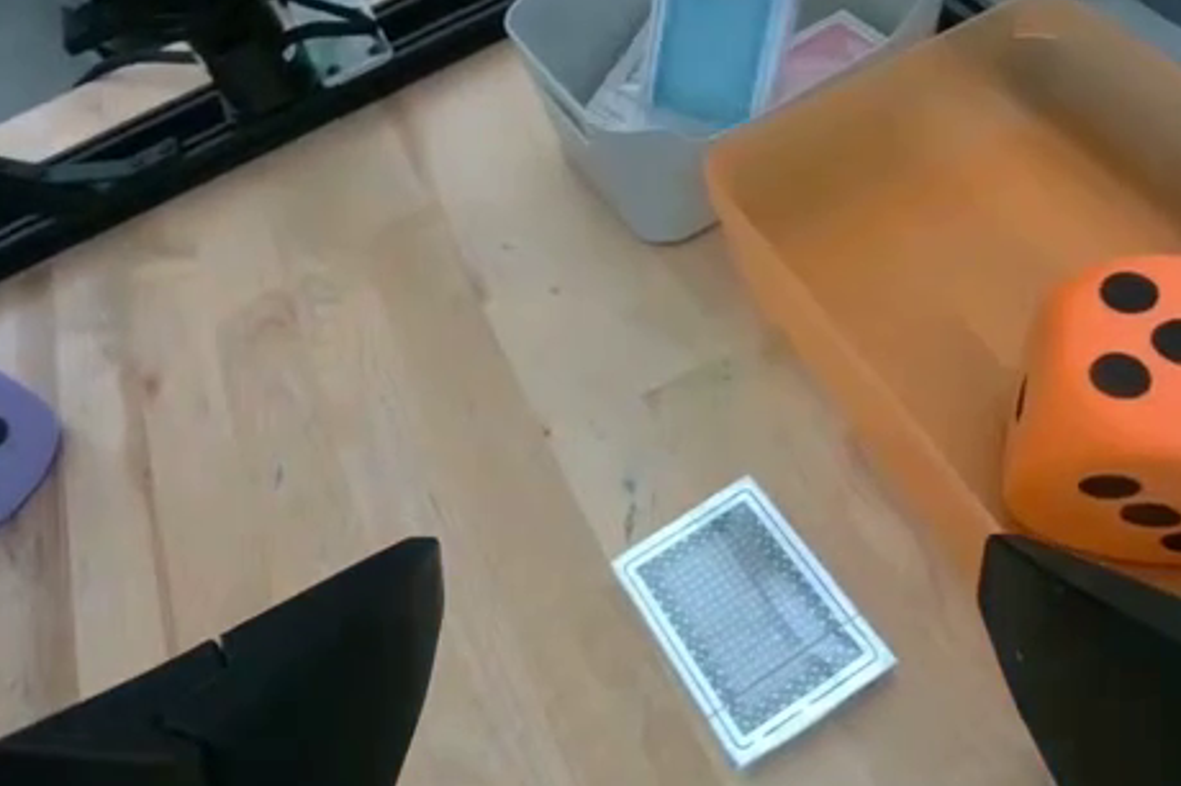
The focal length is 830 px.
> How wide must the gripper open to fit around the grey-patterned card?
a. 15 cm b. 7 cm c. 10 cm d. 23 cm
b
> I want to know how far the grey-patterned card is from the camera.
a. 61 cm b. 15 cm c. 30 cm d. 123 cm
c
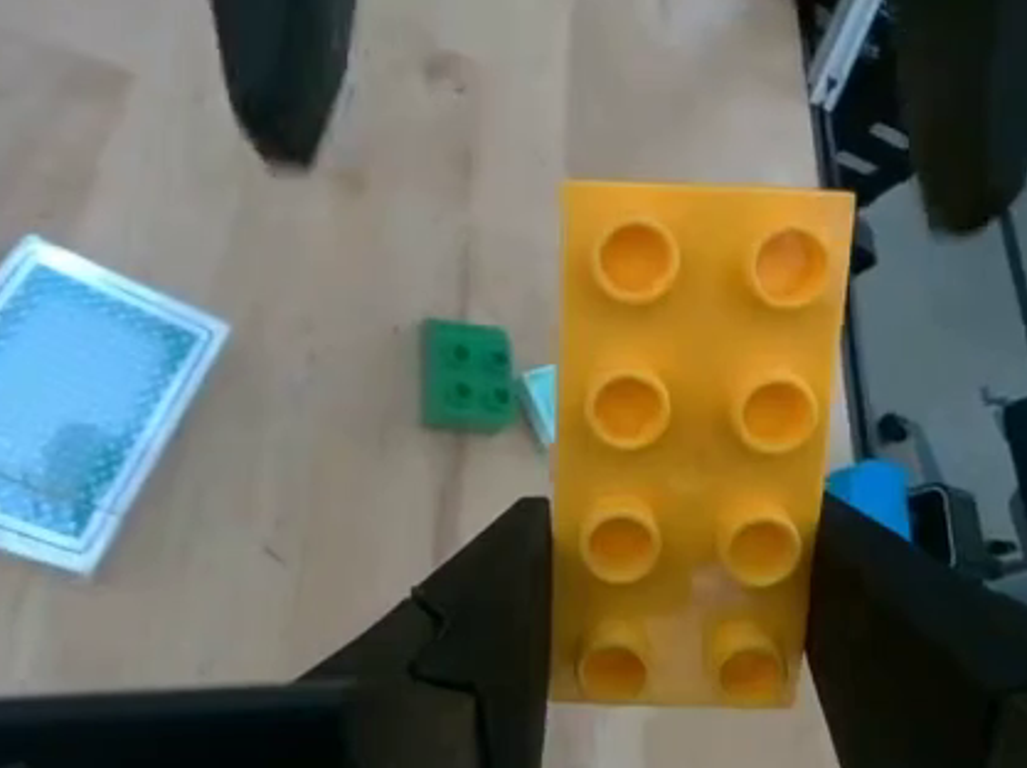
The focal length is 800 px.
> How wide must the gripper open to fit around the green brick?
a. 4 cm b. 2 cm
a
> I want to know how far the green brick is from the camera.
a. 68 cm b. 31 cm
b
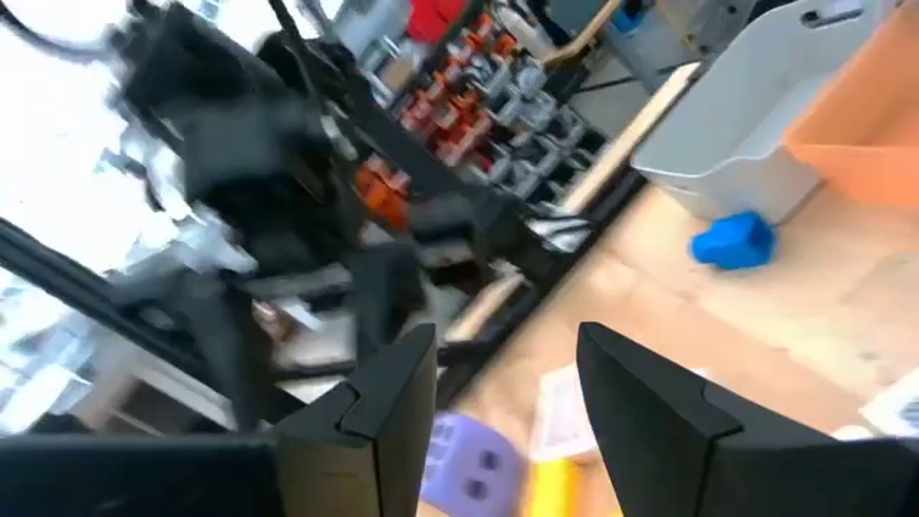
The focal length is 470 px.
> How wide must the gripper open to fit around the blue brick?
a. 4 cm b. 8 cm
a
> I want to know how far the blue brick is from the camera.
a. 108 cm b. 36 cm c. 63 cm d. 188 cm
b
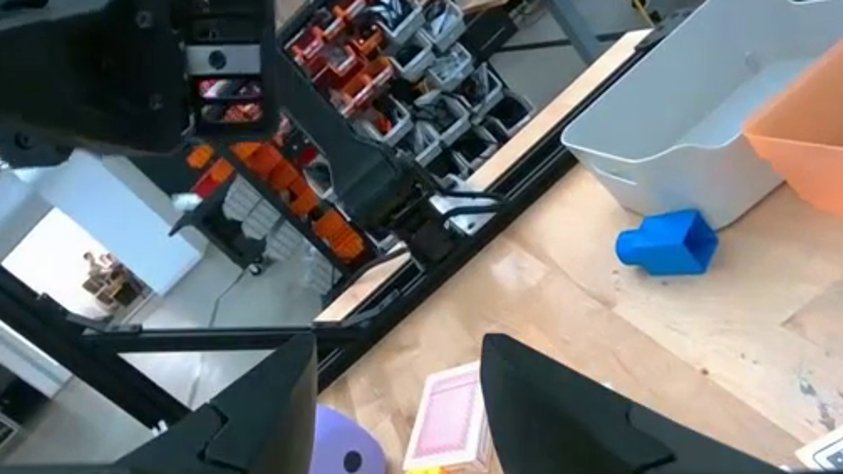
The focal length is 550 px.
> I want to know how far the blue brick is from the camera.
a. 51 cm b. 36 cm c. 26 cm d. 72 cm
b
